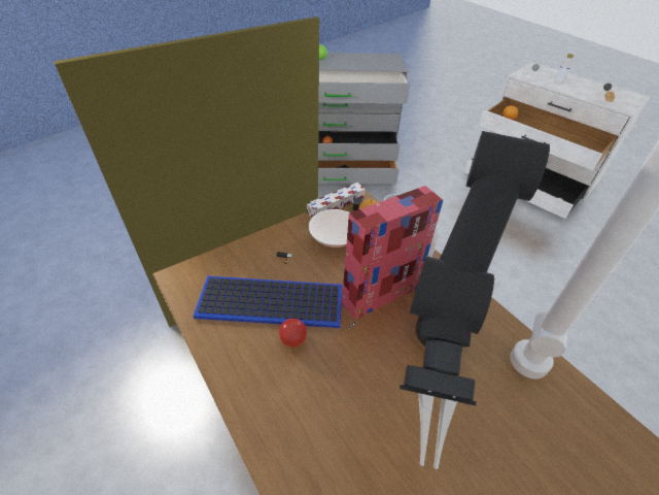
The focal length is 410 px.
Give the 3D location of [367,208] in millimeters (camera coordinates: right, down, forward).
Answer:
(78, -80, 845)

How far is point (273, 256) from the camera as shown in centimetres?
115.4

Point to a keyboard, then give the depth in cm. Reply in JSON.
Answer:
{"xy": [270, 301], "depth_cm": 102.2}

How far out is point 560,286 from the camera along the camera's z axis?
1.93 metres

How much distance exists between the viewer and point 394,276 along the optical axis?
0.98 metres

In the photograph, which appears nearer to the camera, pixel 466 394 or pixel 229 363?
pixel 466 394

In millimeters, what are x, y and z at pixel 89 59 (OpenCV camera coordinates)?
(-581, -454, 984)

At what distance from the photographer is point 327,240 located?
119.9 centimetres

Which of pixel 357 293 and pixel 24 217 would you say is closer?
pixel 357 293

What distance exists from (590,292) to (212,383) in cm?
76.2

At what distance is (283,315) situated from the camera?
99.1 cm

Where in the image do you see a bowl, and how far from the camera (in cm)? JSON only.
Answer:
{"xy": [330, 227], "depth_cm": 124.0}

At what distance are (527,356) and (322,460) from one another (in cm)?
49.4

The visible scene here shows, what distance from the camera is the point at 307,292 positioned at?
1.04 meters

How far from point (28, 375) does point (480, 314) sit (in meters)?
1.71

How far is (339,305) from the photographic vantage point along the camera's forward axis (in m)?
1.02

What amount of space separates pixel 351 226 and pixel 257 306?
0.34 metres

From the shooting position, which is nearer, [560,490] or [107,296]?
[560,490]

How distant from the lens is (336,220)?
4.083 feet

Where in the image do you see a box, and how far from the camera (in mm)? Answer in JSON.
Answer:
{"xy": [387, 249], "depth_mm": 882}
